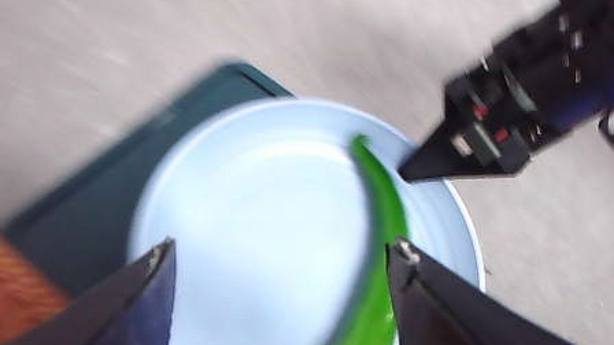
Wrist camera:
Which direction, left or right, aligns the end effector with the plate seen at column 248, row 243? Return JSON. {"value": "left"}
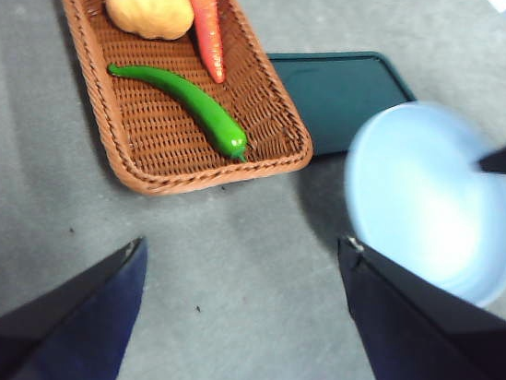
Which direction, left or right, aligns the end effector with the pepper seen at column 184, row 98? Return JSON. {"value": "left"}
